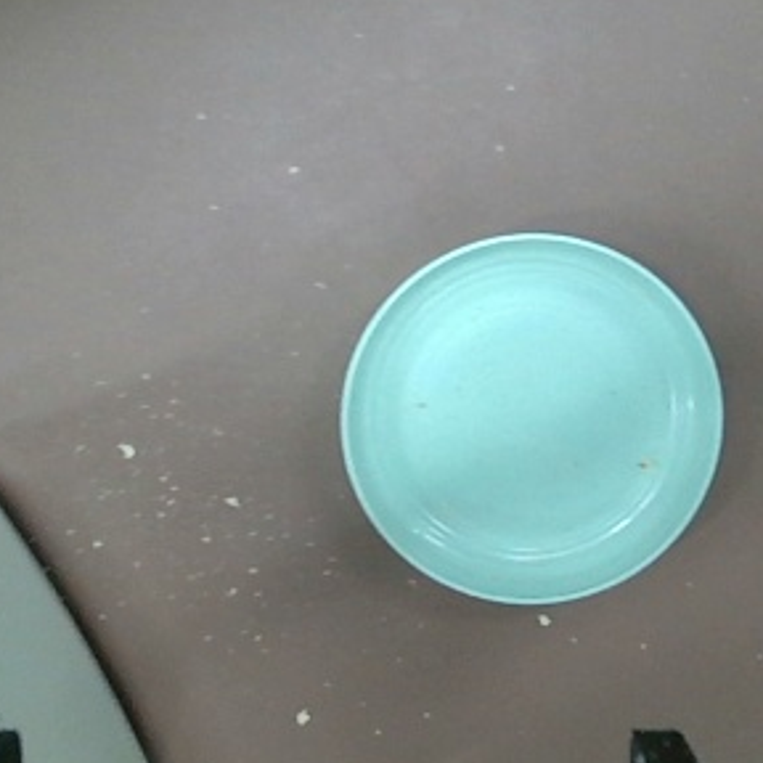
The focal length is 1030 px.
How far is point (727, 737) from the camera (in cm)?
58.5
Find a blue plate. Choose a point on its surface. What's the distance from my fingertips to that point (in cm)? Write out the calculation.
Where the fingertips would meet: pixel (330, 752), depth ~ 16.4 cm
Blue plate: pixel (531, 406), depth ~ 55.5 cm
Forward = object depth - fingertip depth = 55.5 - 16.4 = 39.1 cm
Right of the fingertips ~ 8.4 cm
Down from the fingertips ~ -3.9 cm
Distance = sqrt(forward**2 + right**2 + down**2) = sqrt(39.1**2 + 8.4**2 + (-3.9)**2) = 40.2 cm
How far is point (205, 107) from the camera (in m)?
0.54
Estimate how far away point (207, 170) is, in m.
0.55
